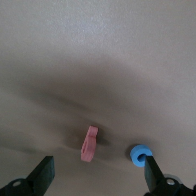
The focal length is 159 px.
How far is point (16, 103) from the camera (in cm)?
14.9
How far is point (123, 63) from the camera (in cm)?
15.2
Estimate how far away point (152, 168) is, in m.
0.124
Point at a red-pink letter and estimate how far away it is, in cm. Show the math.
Pixel: (89, 142)
Endpoints: (85, 161), (94, 127)
Size in the image = sqrt((94 - 85)^2 + (161 - 127)^2) = 35 px
True size ≈ 3.4 cm
Depth = focal length * true size / size in the image = 159 * 3.4 / 35 = 15.4 cm
